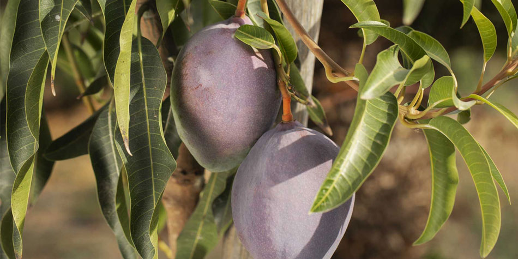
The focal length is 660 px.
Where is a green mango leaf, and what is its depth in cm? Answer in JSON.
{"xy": [359, 148], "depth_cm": 43.2}
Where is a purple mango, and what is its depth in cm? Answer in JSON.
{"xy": [223, 95], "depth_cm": 51.6}
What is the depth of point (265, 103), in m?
0.533
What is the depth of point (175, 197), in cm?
76.0
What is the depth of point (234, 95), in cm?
51.8
